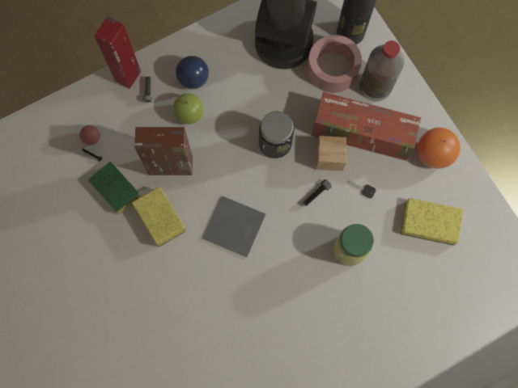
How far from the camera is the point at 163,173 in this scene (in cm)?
132.3

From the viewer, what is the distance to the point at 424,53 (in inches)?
96.18

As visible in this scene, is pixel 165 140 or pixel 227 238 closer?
pixel 165 140

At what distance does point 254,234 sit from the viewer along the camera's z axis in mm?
1303

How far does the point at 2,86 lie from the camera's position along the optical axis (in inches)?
94.26

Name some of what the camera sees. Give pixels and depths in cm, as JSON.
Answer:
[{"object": "bottle", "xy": [381, 71], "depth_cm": 126.5}]

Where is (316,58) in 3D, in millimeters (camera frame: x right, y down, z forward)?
(113, -269, 1354)

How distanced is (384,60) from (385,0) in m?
1.353

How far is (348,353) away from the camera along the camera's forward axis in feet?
4.106

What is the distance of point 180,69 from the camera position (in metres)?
1.333

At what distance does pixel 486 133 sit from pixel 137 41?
1.276 meters

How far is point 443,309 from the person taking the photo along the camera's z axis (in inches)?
50.15

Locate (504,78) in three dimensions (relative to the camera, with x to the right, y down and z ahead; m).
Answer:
(0.873, -0.410, 2.420)

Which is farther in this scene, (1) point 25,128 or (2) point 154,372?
(1) point 25,128

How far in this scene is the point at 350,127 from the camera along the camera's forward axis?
4.228 ft

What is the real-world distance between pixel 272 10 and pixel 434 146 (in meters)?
0.394

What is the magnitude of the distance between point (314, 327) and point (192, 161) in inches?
15.64

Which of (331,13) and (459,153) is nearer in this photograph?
(459,153)
